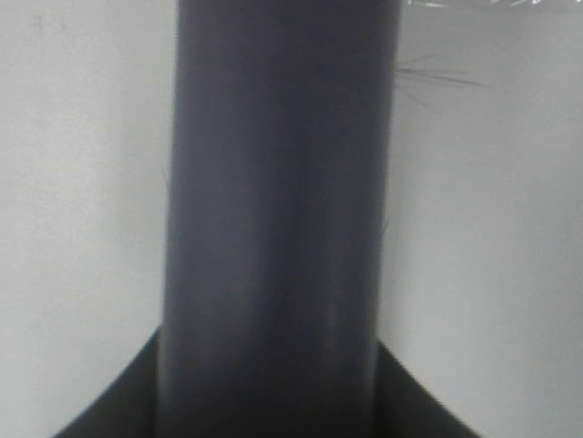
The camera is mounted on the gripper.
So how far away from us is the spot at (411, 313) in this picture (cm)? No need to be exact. Approx. 20 cm.
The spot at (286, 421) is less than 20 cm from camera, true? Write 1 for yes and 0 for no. 1
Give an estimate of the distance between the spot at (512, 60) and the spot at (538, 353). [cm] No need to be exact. Approx. 10 cm.
